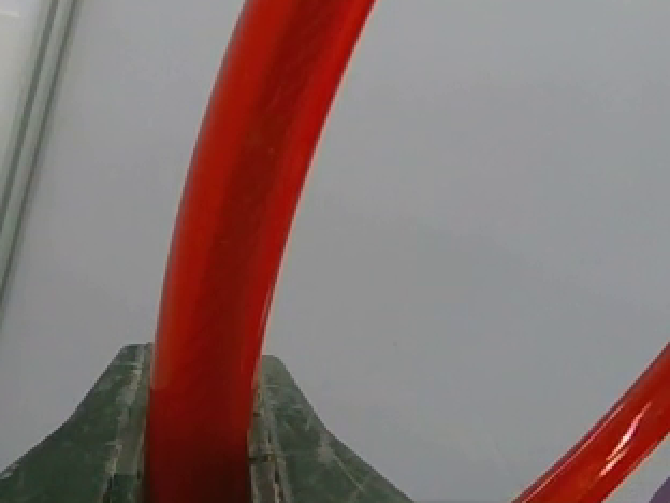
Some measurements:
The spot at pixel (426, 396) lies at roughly 86.0 cm from the camera.
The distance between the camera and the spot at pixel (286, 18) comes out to 9.4 cm.
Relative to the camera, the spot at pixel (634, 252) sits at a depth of 80.0 cm.
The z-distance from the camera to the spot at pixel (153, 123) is 93.5 cm.
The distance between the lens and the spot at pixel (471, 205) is 83.9 cm.
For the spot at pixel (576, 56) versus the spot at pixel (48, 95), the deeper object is the spot at pixel (48, 95).
